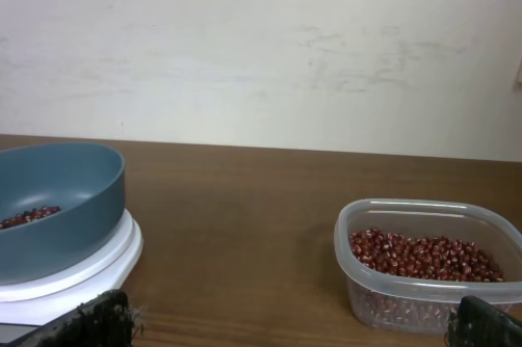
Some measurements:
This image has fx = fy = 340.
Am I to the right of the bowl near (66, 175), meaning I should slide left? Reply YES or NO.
YES.

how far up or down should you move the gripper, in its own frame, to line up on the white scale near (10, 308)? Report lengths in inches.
Down 5.1 in.

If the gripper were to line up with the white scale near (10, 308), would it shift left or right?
Left.

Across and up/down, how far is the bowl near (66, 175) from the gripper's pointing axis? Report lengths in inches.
Left 10.0 in, then down 2.7 in.

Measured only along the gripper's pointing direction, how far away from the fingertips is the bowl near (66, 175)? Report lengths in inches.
10.5 in.

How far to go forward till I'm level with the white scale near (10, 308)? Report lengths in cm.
13.2 cm.

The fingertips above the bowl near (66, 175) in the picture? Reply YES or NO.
NO.

